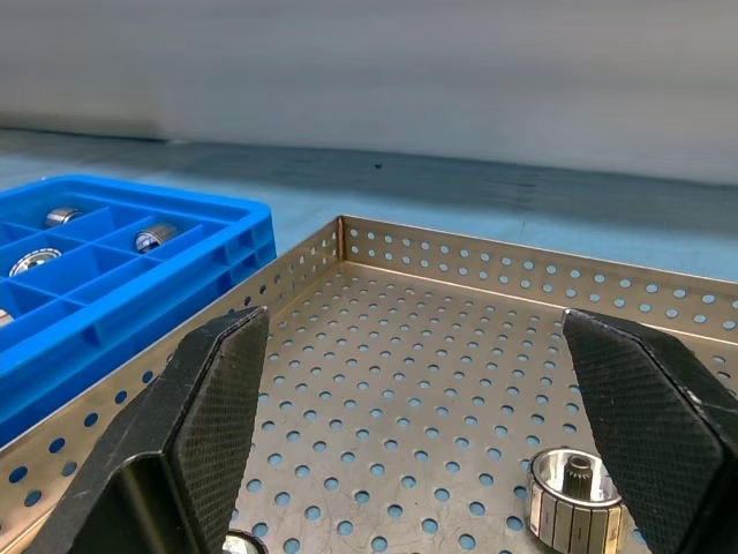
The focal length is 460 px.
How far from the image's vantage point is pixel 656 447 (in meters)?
0.07

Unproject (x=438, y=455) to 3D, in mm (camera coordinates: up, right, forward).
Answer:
(-80, 34, 203)

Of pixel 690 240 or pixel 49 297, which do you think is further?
pixel 690 240

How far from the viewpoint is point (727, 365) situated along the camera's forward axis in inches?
9.72

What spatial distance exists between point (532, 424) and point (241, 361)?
179 millimetres

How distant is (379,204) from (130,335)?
0.29 metres

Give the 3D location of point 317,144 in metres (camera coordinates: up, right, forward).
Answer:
(0.188, -0.063, 0.643)

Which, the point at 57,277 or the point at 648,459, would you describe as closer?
the point at 648,459

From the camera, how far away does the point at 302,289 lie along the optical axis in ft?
1.06

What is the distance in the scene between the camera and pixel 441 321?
29.2cm

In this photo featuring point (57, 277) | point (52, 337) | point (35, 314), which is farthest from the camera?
point (57, 277)

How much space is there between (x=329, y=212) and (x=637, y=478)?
392 millimetres

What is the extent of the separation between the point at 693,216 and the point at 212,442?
0.48 metres

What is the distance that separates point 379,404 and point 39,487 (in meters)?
0.15

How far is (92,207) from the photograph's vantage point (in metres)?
0.39

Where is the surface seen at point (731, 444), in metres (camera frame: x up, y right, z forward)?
(-0.021, 0.046, 0.056)

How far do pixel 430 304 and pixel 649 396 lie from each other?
0.24 m

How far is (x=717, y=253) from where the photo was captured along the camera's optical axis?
348mm

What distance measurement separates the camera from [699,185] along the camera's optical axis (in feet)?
1.57

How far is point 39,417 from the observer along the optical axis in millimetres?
188

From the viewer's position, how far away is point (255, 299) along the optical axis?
0.906 feet

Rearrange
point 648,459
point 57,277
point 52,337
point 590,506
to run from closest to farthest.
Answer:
point 648,459 < point 590,506 < point 52,337 < point 57,277
